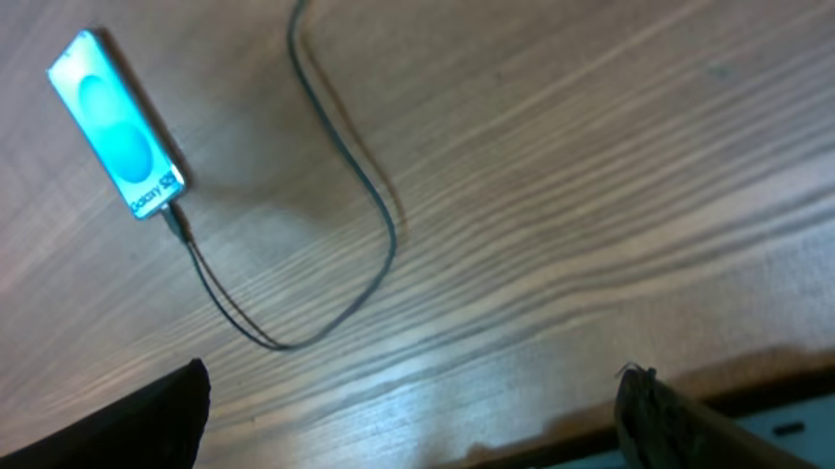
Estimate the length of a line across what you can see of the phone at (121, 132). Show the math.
Physical size ≈ 14.6 cm
Endpoints: (68, 47), (165, 202)
Size in pixels = √((165 − 68)² + (202 − 47)²) = 183 px
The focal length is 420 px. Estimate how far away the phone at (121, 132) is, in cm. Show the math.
Depth = focal length × physical size ÷ size in pixels = 420 × 14.6 ÷ 183 = 33.5 cm
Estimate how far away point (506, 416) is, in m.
0.322
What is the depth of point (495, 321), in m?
0.305
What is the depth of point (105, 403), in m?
0.462
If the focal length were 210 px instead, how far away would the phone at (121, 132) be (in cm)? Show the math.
Depth = focal length × physical size ÷ size in pixels = 210 × 14.6 ÷ 183 = 16.8 cm
